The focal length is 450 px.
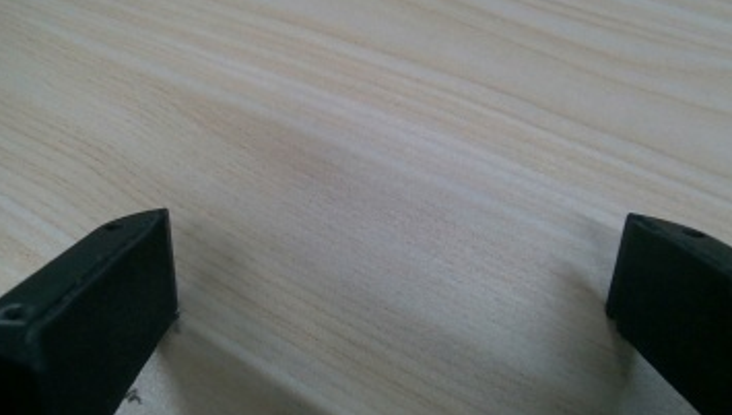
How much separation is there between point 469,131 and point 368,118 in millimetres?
27

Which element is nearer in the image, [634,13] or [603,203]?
[603,203]

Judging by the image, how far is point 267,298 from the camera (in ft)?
0.329

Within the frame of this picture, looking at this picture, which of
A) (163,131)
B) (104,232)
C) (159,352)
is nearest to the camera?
(104,232)

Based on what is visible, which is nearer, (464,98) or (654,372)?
(654,372)

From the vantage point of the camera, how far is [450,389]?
0.095 meters

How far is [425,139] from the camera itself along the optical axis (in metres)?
0.119

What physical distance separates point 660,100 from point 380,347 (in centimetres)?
10.4

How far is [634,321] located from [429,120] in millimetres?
66

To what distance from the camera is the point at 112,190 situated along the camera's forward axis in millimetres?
109

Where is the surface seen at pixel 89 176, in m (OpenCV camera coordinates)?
(-0.070, -0.008, 0.110)

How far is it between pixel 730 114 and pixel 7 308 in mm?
165

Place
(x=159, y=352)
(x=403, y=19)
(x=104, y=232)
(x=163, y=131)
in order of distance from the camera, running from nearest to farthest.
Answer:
(x=104, y=232)
(x=159, y=352)
(x=163, y=131)
(x=403, y=19)

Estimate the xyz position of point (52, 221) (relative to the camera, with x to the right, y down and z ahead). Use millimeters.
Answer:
(-76, 4, 105)

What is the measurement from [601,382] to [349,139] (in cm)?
7.9

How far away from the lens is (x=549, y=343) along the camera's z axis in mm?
99

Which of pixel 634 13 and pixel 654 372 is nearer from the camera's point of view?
pixel 654 372

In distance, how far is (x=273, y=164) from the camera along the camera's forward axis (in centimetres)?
11.4

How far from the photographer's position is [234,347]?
0.314ft

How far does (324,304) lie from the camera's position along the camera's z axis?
10.0 cm

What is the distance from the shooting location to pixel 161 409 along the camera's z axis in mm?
90

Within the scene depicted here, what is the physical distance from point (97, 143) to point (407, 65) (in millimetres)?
87

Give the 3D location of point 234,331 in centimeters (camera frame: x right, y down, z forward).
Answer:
(-2.9, 2.7, 9.7)
